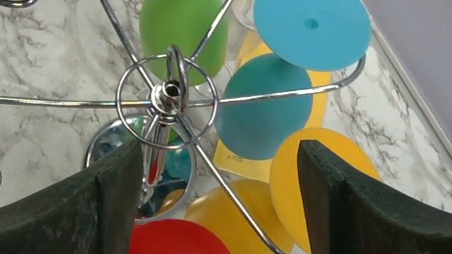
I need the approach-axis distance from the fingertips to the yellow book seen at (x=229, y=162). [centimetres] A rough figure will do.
Around 19 centimetres
